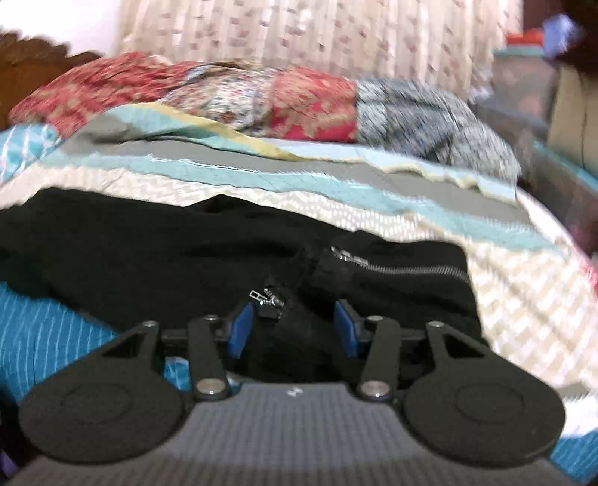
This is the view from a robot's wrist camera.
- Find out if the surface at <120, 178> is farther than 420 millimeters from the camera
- Yes
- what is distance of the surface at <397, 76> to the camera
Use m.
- 1.169 meters
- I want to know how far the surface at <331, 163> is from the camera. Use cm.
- 65.9 centimeters
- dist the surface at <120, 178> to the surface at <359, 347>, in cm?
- 64.9 centimeters
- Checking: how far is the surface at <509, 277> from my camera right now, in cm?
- 30.2 centimeters
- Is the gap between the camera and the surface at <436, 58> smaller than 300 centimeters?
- Yes
